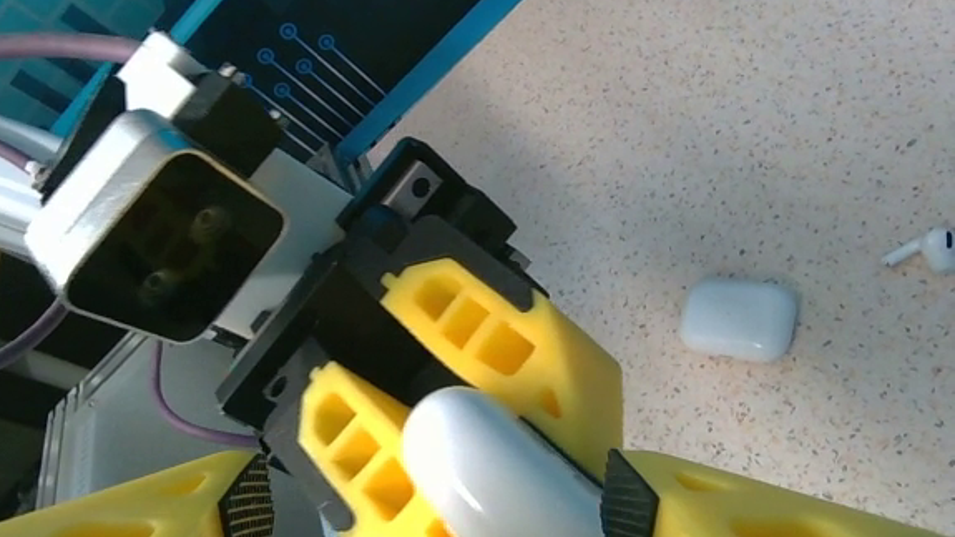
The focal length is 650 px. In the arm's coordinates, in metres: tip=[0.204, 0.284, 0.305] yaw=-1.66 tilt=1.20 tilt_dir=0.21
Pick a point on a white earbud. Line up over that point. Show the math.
White earbud: pixel (925, 246)
Going straight down, the gripper lands at: (509, 511)
Gap right in the picture ≈ 0.094 m
Gap up in the picture ≈ 0.162 m
Picture right, in the arm's axes = (cos(yaw), sin(yaw)) = (cos(-1.66), sin(-1.66)) = (-0.089, -0.996)
Picture up, in the arm's axes = (-sin(yaw), cos(yaw)) = (0.996, -0.089)
Move = gap right × picture right + gap up × picture up = 0.094 × (-0.089, -0.996) + 0.162 × (0.996, -0.089) = (0.153, -0.108) m
Goal = tip + move = (0.204, 0.284) + (0.153, -0.108) = (0.357, 0.176) m
Length of the move = √(0.153² + (-0.108)²) = 0.187 m
Lined up to begin with (within 0.02 m)? 0.187 ≥ 0.02, so no
